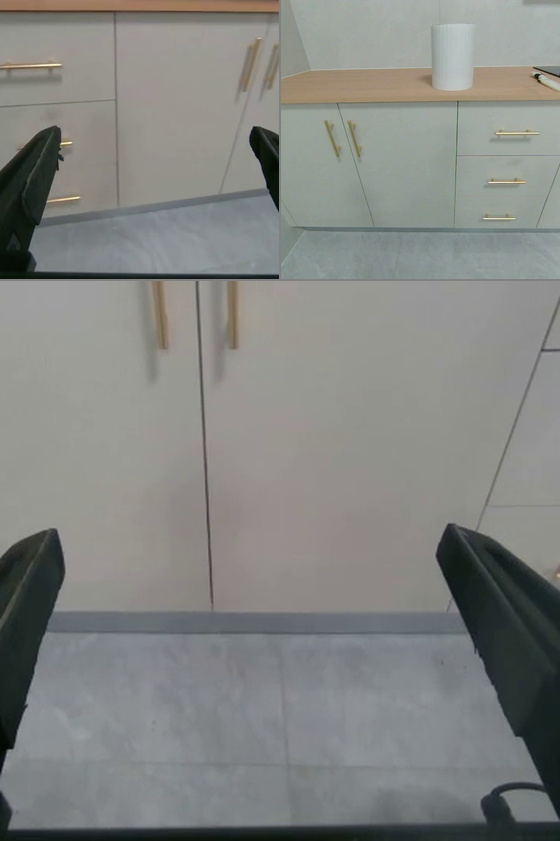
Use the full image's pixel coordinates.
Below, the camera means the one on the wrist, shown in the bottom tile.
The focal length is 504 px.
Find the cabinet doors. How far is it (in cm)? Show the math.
Position in the image: (344, 437)
Endpoints: (207, 446), (503, 446)
Span in the image = 503 − 207 = 296 px
Physical span ≈ 40.6 cm
Distance = focal length × physical span / span in the image = 504 × 40.6 / 296 = 69.1 cm
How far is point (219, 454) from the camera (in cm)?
70.0
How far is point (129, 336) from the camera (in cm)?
59.7
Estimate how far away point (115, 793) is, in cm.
77.9
